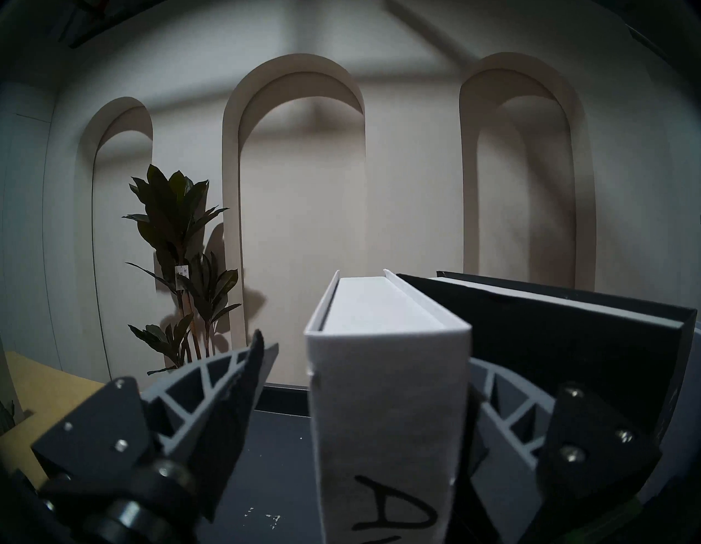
How far is the spot at pixel (269, 14) from where the picture was taken? Use m. Roughly is fine. Just the number.
1.3
Depth check: which is nearer the camera, the spot at pixel (409, 130) or the spot at pixel (271, 314)?
spot at pixel (409, 130)
Pick the farther one: the spot at pixel (413, 490) or the spot at pixel (487, 210).
spot at pixel (487, 210)
What is the distance between the camera and the spot at pixel (522, 93)? Use m. Roughly is fine. Just the number.
1.4
What is the distance between the camera and the spot at pixel (227, 254)? Use m. Roughly is fine. Just the number.
1.5
Between the spot at pixel (487, 210) and the spot at pixel (409, 130), what's the distance? Use m. Roughly is fine. Just the number.
0.6
